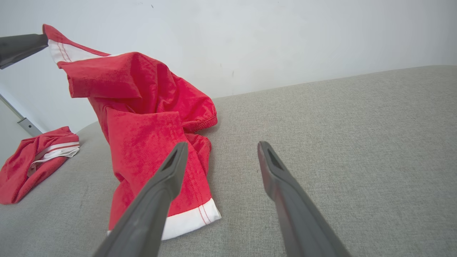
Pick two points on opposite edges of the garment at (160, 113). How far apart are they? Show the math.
True size ≈ 16.1 cm
Endpoints: (103, 133), (208, 98)
Size in the image = √((208 − 103)² + (133 − 98)²) = 111 px
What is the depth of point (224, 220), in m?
0.184
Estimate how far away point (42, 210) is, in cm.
27.1
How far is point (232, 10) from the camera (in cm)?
46.7
